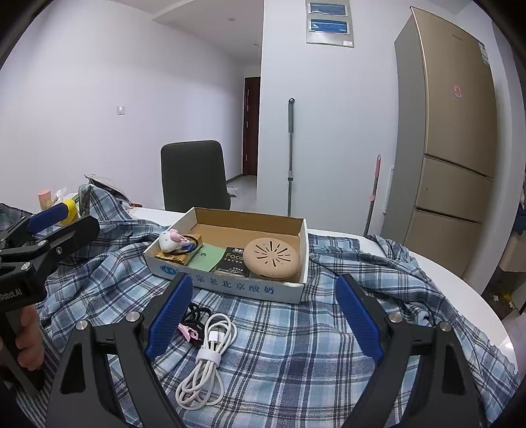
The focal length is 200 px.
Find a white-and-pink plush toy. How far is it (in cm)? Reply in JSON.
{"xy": [170, 239], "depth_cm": 28.8}
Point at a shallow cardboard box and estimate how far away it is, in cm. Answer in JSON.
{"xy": [222, 227], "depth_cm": 42.5}
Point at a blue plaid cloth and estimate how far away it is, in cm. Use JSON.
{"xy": [295, 366], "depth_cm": 16.1}
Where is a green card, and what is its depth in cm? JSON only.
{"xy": [209, 254], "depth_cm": 33.4}
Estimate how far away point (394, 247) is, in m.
0.36
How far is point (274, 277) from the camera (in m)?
0.25
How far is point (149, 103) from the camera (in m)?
1.62
